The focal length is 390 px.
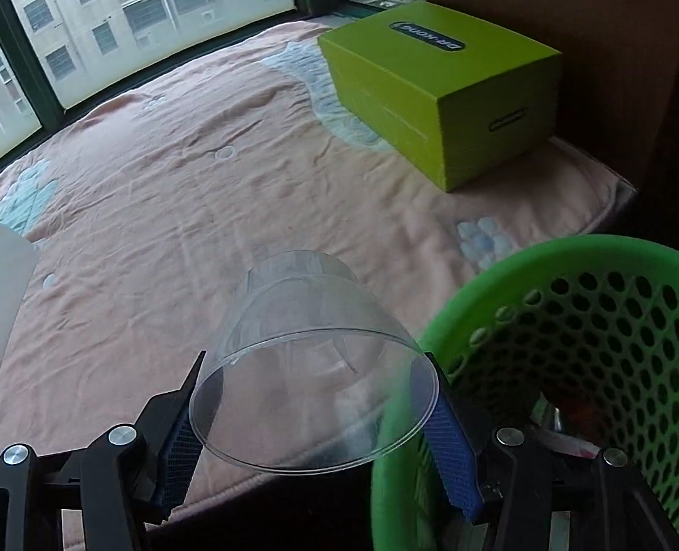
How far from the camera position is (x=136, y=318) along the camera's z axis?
26.3cm

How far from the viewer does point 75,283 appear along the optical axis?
298 millimetres

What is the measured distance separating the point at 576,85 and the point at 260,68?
0.455m

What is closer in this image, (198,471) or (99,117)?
(198,471)

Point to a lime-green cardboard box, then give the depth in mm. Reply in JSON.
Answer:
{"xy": [445, 76], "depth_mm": 240}

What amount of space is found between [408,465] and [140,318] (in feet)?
0.715

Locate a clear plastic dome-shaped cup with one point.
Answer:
[306, 358]

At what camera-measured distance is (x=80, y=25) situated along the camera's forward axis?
0.494 metres

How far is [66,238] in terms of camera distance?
13.56 inches

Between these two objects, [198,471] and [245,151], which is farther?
[245,151]

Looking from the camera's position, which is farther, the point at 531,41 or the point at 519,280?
the point at 531,41

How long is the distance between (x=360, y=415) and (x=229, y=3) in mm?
838

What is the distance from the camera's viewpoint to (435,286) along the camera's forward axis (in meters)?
0.240

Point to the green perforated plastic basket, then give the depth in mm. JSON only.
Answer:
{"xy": [626, 389], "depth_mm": 251}

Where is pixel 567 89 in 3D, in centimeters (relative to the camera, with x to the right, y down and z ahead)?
(21.4, -16.8, 28.0)

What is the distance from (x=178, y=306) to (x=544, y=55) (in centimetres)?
34.1

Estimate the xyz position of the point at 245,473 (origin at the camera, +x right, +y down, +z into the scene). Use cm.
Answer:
(-4.9, 10.8, 18.6)

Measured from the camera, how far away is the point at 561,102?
295 mm

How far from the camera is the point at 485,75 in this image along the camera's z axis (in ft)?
0.757

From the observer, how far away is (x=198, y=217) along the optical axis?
1.061 feet
